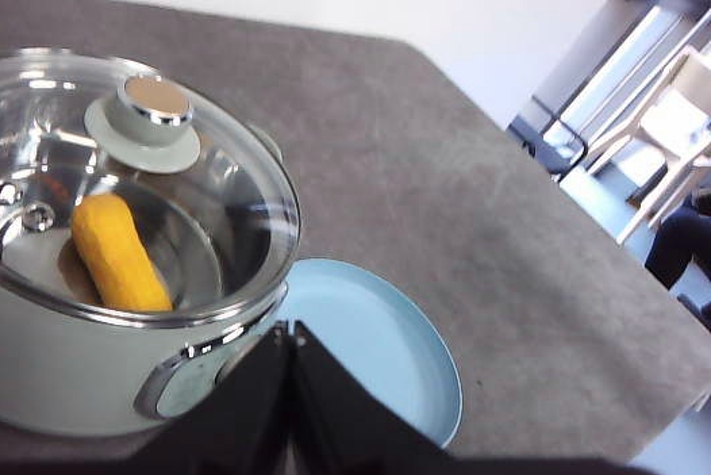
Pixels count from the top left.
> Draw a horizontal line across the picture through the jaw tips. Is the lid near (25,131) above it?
Yes.
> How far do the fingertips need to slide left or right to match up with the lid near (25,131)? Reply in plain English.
I need to move sideways to line up with the lid near (25,131), and the move is 7.2 in to the left.
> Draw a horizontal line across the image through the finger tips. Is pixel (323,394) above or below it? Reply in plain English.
Pixel (323,394) appears below the finger tips in the image.
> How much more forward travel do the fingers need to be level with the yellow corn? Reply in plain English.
The along-axis distance from the fingertips to the yellow corn works out to 9.9 in.
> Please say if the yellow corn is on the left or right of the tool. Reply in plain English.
With respect to the fingers, the yellow corn is located on the left.
